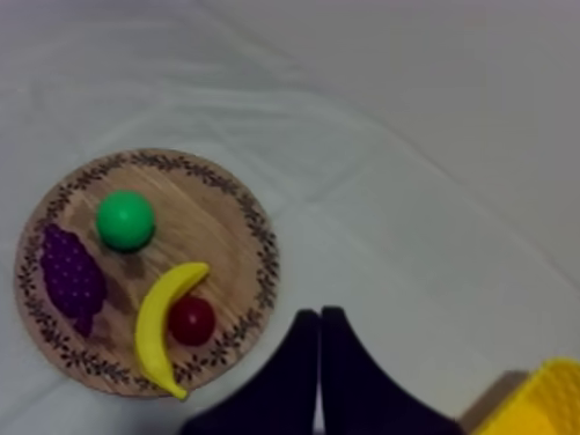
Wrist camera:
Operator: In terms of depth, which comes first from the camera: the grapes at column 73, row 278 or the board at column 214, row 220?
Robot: The grapes
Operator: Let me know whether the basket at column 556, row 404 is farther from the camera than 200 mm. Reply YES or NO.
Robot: YES
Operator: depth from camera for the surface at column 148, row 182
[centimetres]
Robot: About 53.1 cm
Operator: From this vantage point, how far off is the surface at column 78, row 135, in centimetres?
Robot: About 55.0 cm
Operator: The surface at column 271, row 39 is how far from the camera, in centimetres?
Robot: About 70.5 cm
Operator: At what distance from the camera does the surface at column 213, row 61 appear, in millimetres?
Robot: About 664 mm
